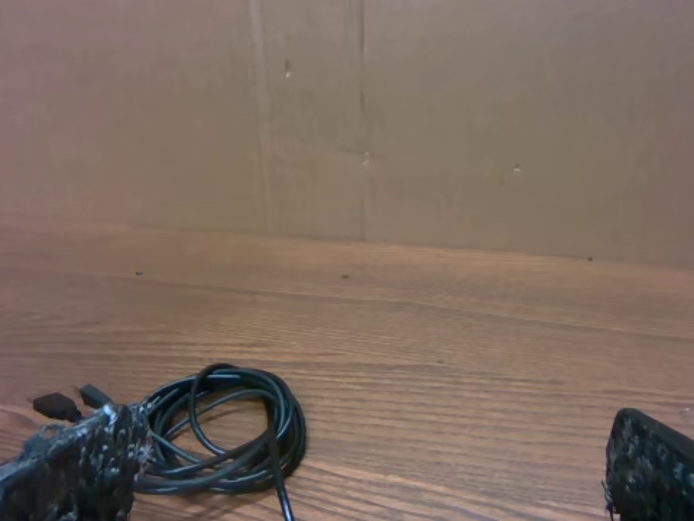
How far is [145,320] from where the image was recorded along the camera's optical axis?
1.628ft

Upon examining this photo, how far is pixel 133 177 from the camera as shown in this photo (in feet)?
2.39

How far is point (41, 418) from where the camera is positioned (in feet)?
1.23

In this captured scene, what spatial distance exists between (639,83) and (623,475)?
542 millimetres

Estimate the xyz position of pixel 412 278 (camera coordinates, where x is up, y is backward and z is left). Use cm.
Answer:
(-2.1, -55.0, -7.8)

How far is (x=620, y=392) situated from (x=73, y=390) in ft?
1.46

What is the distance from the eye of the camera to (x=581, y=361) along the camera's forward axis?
39.6cm

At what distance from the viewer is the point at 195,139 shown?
0.68 meters

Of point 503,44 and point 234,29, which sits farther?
point 234,29

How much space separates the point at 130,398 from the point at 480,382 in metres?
0.28

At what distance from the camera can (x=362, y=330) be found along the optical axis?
0.46 m

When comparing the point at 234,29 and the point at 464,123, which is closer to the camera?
the point at 464,123

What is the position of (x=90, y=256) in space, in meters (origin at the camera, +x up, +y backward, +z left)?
(0.005, -0.651, 0.341)

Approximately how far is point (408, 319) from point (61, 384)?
1.022 feet

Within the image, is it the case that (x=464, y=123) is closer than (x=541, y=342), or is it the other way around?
(x=541, y=342)

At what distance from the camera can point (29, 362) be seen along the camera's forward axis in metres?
0.44

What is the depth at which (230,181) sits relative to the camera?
2.246 ft

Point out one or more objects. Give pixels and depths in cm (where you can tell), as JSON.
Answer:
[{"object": "cables", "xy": [220, 426]}, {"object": "brown cardboard wall", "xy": [503, 117], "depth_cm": 54.6}]
